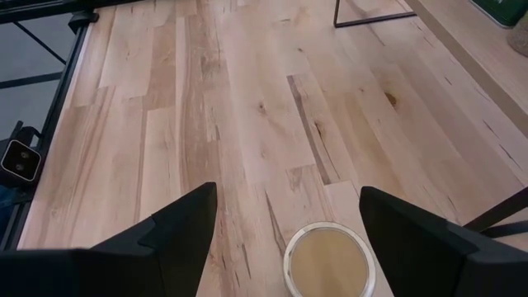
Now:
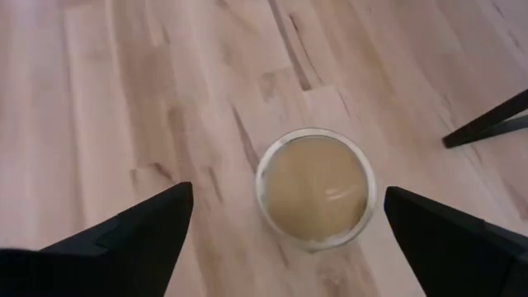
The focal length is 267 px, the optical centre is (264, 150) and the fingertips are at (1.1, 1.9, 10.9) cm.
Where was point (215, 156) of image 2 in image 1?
[248, 234]
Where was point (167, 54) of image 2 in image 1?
[216, 148]
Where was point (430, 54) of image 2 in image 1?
[433, 160]
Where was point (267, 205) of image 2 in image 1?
[292, 279]
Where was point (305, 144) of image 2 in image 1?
[323, 235]
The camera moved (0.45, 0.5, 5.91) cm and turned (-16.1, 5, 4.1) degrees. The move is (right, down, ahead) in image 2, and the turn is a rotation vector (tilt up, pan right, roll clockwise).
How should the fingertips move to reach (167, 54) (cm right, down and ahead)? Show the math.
Same point in image 1: (216, 148)
Lens distortion: small
Corrected for the turn = (216, 148) rotated by (16.1, -5, -4.1) degrees = (186, 75)
Parallax in y = 75 − 54 = 21 px
Pixels from centre = 75 − 150 = -75 px
Depth = (focal length × move down − pixels from centre × move ahead) ÷ parallax = (267 × 0.5 − (-75) × 5.91) ÷ 21 = (133.5 − (-443.25)) ÷ 21 = 576.75 ÷ 21 = 27.5 cm
Right of the camera ≈ -10.1 cm
Down from the camera ≈ -10.0 cm
From the fingertips = (right, down, depth) − fingertips = (-10.1, -10.0, 27.5) − (1.1, 1.9, 10.9) = (-11.2, -11.9, 16.6) cm
Between the fingers? no
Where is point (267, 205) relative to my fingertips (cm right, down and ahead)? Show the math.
Same point in image 1: (292, 279)
Lens distortion: small, but the parallax is too slight for a reliable depth
Depth by eye ≈ 12.3 cm
Right of the camera = (x − centre x) × depth ÷ focal length = (267 − 264) × 12.3 ÷ 267 = 0.1 cm
Down from the camera = (y − centre y) × depth ÷ focal length = (205 − 150) × 12.3 ÷ 267 = 2.5 cm
From the fingertips = (right, down, depth) − fingertips = (0.1, 2.5, 12.3) − (1.1, 1.9, 10.9) = (-1.0, 0.6, 1.4) cm
Between the fingers? maybe
